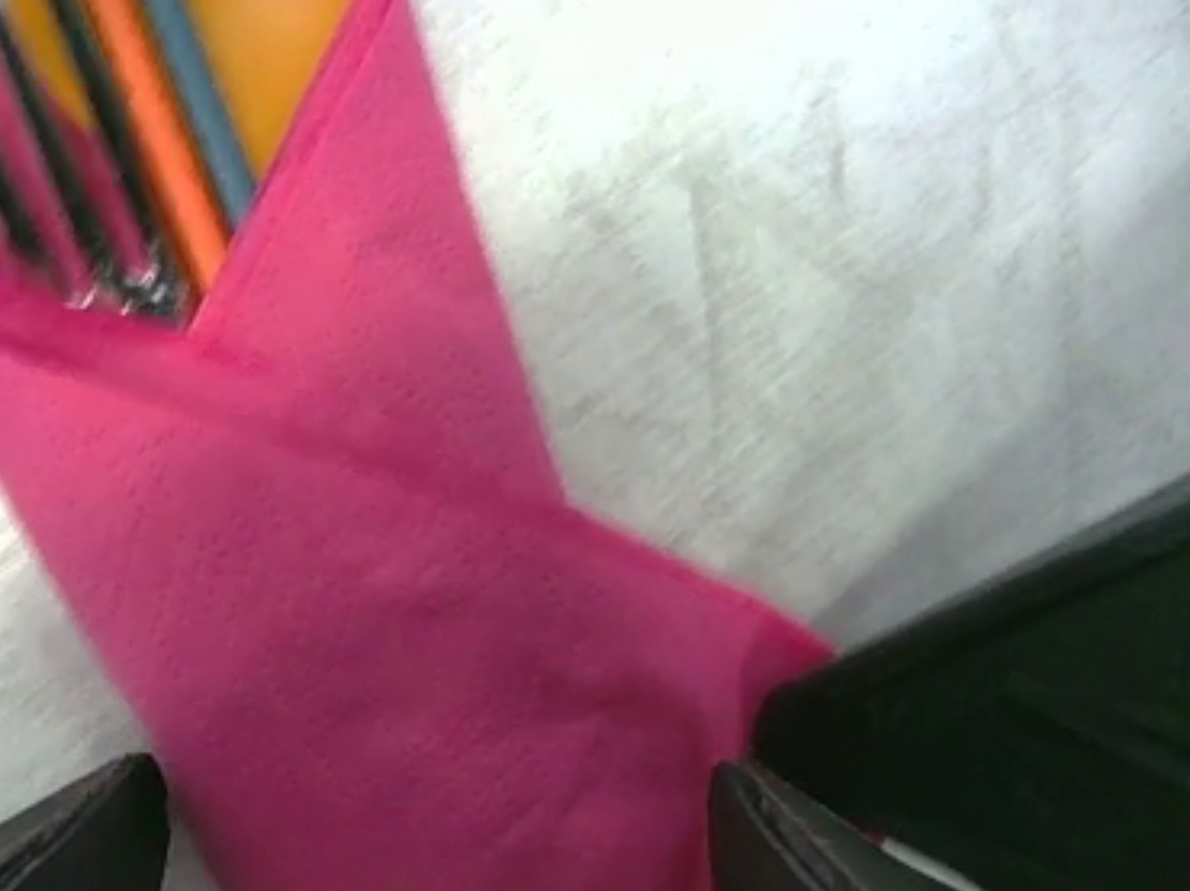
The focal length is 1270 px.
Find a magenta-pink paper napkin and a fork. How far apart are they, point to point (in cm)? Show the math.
Magenta-pink paper napkin: at (439, 706), depth ~ 13.9 cm
Fork: at (133, 287), depth ~ 14.2 cm
Offset across the image ~ 5.8 cm
Depth offset = 14.2 - 13.9 = 0.3 cm
Straight-line distance = sqrt(offset across the image**2 + depth offset**2) = sqrt(5.8**2 + 0.3**2) = 5.8 cm
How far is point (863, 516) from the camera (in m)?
0.17
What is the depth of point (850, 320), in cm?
17.0
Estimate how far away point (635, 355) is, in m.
0.16
